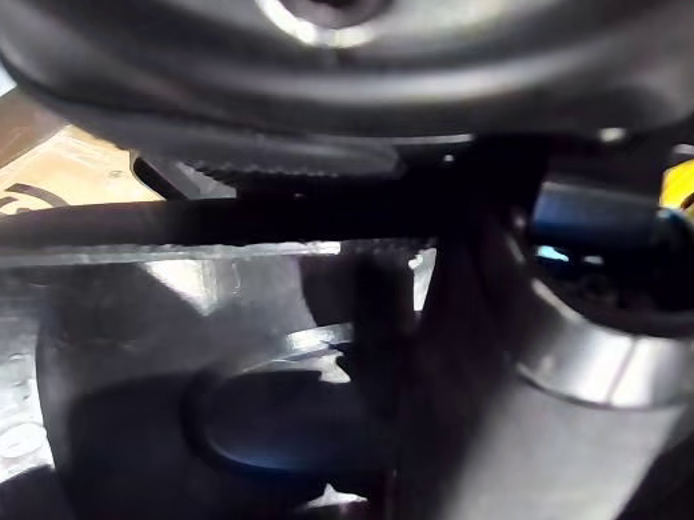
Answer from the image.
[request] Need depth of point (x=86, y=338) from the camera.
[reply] Its depth is about 113 mm.
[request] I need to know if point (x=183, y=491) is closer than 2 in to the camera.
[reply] nope
